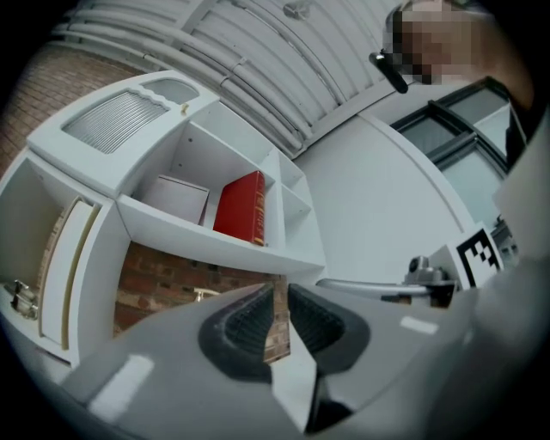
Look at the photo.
1. What's the depth of the shelf seen at (x=215, y=244) in this frame?
Approximately 10.7 inches.
2. How far is pixel (x=307, y=109) beyond the red book seen at (x=242, y=208) as seen from the camera?
Around 35.3 inches, I think.
3. Depth check: which is nearer the camera, pixel (x=394, y=202) or pixel (x=254, y=259)?
Pixel (x=254, y=259) is nearer the lens.
4. depth of pixel (x=272, y=191)
I'd say 20.5 inches.
5. distance camera pixel (x=289, y=262)
Close to 17.1 inches.
6. I'm trying to tell which is farther from the camera, pixel (x=243, y=144) or pixel (x=170, y=283).
The farther one is pixel (x=243, y=144).
